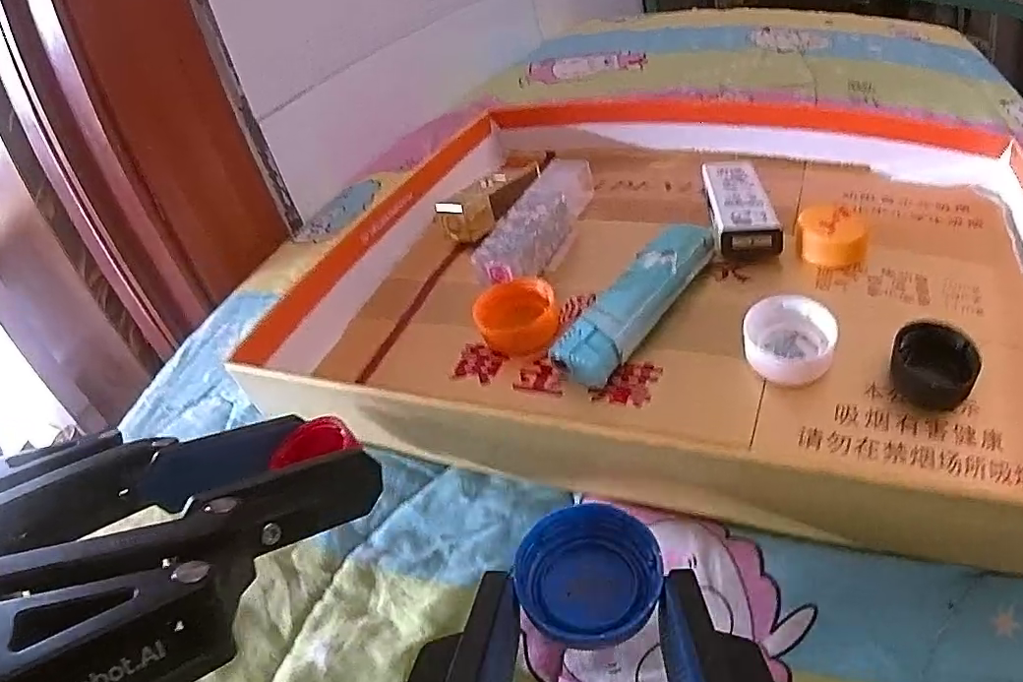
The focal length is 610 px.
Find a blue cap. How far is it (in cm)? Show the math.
Position in the image: (587, 574)
Edge pixels: (576, 504), (601, 648)
Size in the image = √((601 − 576)² + (648 − 504)²) = 146 px
Real size ≈ 3.1 cm
Depth = focal length × real size ÷ size in the image = 610 × 3.1 ÷ 146 = 13.0 cm
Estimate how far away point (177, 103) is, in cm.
25.0
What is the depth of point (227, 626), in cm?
8.8
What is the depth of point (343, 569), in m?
0.171
